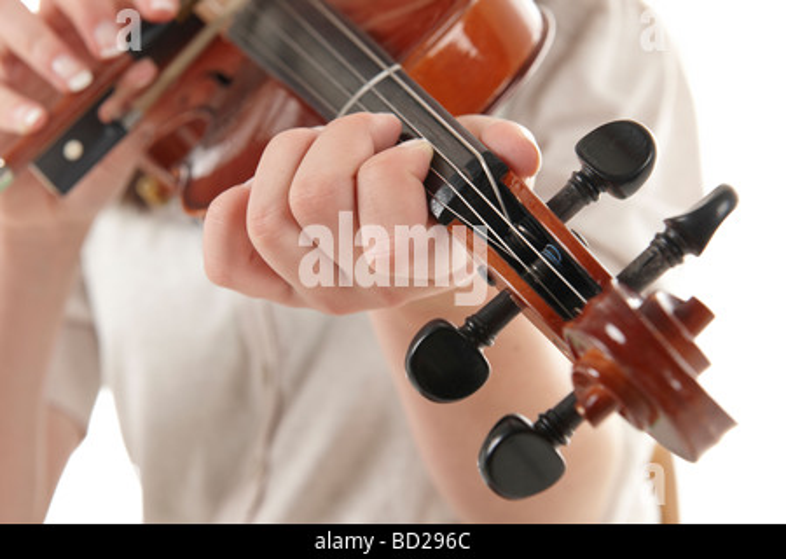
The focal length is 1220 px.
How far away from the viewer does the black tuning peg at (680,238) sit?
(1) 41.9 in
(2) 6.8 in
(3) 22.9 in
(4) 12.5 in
4
